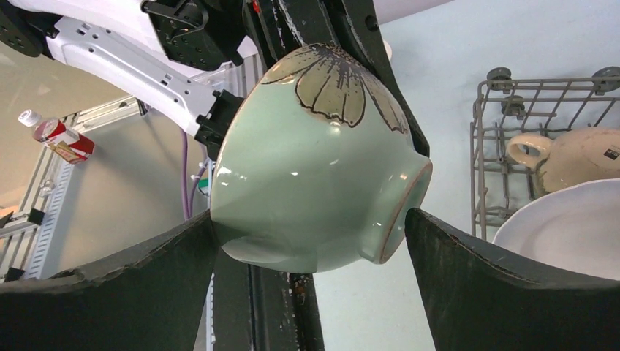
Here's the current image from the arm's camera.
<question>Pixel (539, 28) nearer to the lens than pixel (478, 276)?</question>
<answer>No.</answer>
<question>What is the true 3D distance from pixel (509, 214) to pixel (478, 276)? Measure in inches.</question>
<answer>15.6</answer>
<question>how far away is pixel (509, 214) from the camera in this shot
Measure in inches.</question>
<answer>16.2</answer>
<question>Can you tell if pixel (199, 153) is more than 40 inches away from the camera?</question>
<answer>No.</answer>
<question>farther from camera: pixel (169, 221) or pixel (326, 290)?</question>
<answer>pixel (169, 221)</answer>
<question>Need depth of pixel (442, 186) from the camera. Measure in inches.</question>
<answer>18.0</answer>
